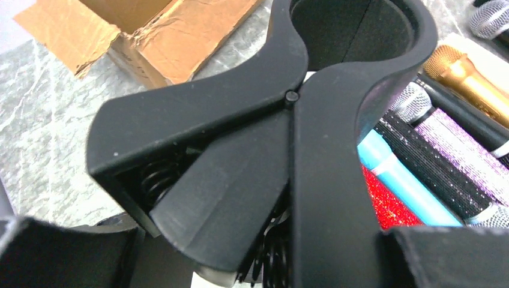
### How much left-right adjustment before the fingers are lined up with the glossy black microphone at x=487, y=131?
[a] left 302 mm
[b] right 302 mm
b

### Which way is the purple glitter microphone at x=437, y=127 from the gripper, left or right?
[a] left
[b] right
b

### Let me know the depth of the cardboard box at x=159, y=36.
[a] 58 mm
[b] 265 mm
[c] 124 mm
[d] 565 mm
b

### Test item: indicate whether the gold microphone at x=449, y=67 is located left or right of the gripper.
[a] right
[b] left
a

